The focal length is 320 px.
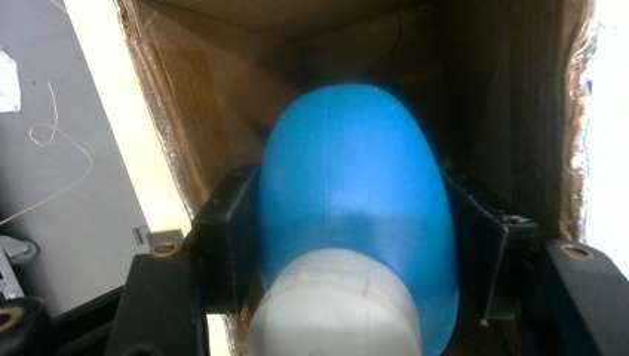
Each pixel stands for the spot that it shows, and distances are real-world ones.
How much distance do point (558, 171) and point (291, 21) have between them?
12.7 cm

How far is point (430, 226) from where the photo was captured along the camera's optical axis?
7.9 centimetres

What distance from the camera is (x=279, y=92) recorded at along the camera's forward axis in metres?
0.168

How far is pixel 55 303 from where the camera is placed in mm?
1433

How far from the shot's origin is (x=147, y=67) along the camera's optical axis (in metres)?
0.082

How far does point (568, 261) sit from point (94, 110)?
133.1cm

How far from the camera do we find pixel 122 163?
44.43 inches

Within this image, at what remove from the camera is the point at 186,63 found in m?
0.096

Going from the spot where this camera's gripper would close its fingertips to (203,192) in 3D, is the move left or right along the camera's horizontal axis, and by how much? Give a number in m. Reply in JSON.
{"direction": "left", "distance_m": 0.040}

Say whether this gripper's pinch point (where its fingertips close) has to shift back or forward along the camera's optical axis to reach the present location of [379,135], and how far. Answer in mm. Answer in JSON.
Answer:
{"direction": "back", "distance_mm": 30}

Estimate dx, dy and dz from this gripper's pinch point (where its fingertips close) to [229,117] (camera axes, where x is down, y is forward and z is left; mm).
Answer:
(-29, 4, 41)

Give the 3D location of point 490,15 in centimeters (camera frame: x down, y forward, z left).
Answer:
(-5.8, 11.4, -6.2)

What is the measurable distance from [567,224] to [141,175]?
1.116 ft

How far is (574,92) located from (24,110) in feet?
5.154

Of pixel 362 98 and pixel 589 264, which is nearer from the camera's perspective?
pixel 589 264

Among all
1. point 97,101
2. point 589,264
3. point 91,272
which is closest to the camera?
point 589,264

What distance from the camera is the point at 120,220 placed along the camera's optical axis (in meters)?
1.210

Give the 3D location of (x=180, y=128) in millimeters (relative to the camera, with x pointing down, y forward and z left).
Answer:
(-14, 91, 38)

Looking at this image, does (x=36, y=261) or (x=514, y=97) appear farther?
(x=36, y=261)

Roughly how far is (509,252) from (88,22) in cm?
35.6

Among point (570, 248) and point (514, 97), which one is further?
point (514, 97)

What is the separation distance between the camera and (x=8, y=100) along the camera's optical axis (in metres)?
1.156

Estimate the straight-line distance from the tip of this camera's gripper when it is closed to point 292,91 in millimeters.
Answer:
99

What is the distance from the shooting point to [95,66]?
29.4 centimetres

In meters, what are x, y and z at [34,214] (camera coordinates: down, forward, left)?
(0.147, 1.300, 1.140)

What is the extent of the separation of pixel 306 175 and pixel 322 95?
0.087ft

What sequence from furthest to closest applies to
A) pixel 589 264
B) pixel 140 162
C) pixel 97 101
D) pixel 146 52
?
1. pixel 97 101
2. pixel 140 162
3. pixel 146 52
4. pixel 589 264
